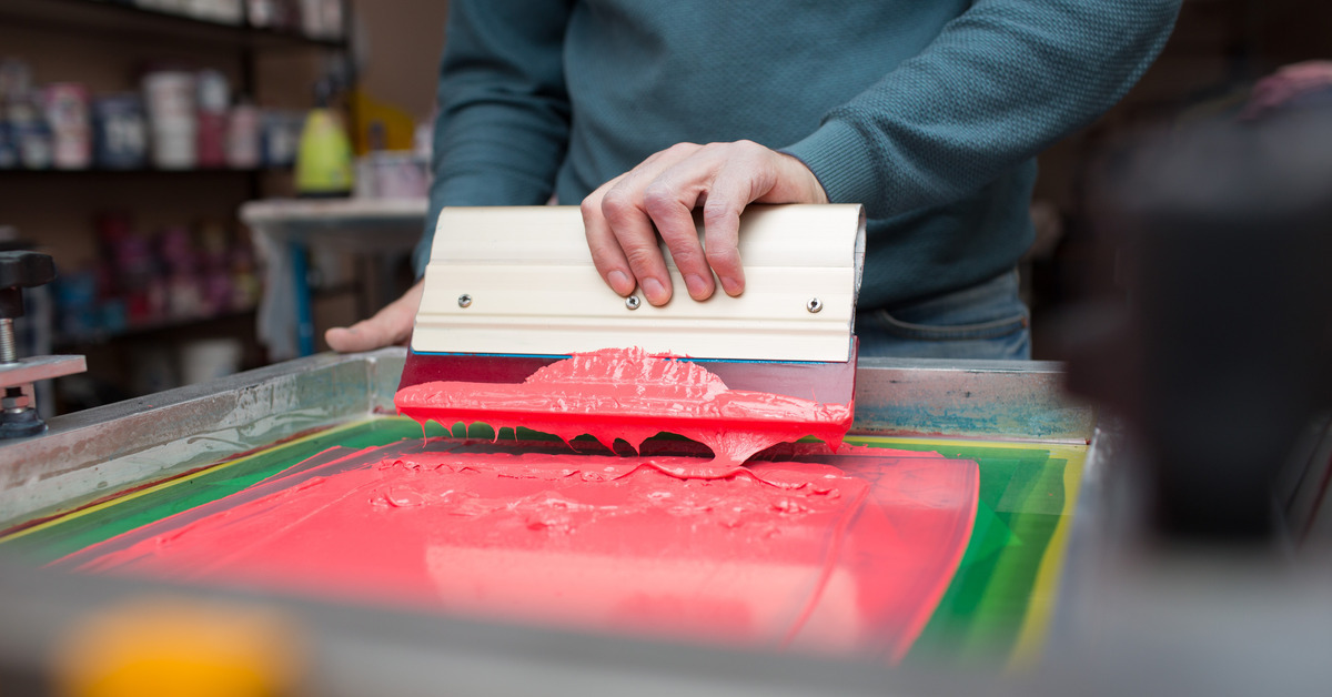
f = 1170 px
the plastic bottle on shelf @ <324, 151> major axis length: 0.18 meters
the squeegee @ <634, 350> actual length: 0.25 meters
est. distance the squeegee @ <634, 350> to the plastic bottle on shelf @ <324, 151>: 1.28 meters
